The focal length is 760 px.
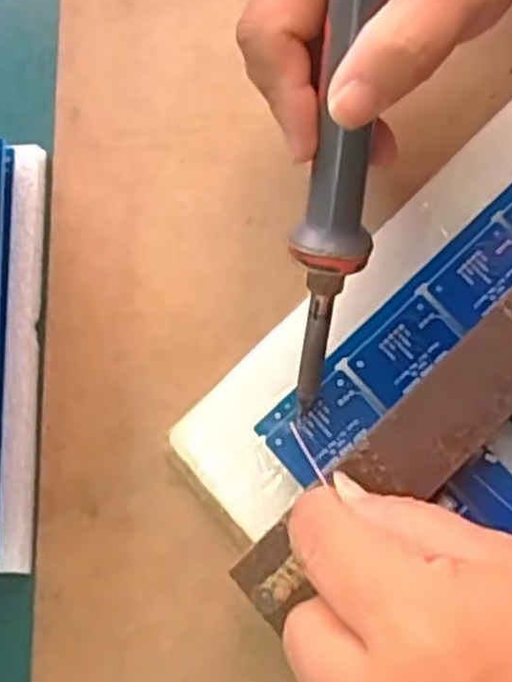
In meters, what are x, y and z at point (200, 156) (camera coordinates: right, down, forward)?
(-0.024, -0.081, 0.326)

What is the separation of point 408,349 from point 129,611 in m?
0.145

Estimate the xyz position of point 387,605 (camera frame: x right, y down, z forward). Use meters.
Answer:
(0.034, 0.064, 0.202)

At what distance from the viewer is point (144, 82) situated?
33.3cm

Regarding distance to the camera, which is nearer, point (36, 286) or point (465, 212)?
point (465, 212)

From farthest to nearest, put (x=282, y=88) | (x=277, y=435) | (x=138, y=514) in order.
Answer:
(x=138, y=514)
(x=277, y=435)
(x=282, y=88)

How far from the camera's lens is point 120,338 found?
0.327m

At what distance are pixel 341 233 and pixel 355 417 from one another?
0.263ft

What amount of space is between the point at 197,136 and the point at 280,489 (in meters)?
0.149

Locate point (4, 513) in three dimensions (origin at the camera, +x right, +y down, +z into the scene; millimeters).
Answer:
(-94, 62, 321)

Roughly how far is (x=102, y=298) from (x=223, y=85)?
105 mm

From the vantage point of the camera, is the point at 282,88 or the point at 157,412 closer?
the point at 282,88

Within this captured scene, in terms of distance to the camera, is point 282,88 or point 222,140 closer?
point 282,88

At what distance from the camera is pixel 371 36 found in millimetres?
196

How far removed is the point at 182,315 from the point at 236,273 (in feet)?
0.092

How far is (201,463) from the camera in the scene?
0.999 ft

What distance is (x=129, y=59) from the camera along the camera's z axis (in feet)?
1.098

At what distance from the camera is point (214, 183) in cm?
32.5

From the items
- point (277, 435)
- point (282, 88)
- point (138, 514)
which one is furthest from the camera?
point (138, 514)

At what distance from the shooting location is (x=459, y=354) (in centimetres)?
26.9

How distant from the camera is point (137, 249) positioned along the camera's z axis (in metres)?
0.328

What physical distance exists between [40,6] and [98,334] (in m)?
0.155

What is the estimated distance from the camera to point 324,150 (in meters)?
0.229
